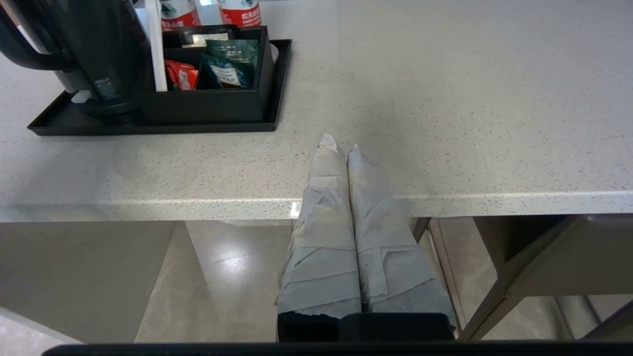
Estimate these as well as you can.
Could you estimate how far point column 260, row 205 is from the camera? 13.9 in
